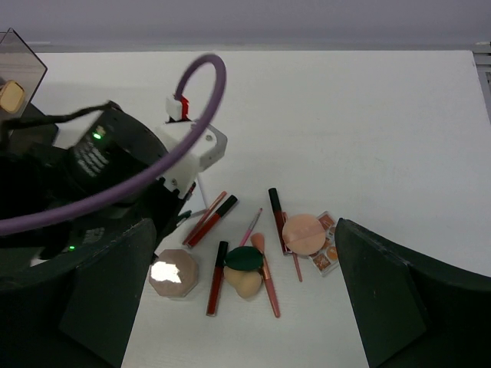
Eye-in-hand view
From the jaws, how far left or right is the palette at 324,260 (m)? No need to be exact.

0.11 right

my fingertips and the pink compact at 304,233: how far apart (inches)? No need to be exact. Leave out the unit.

11

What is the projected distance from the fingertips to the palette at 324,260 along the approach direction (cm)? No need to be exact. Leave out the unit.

11

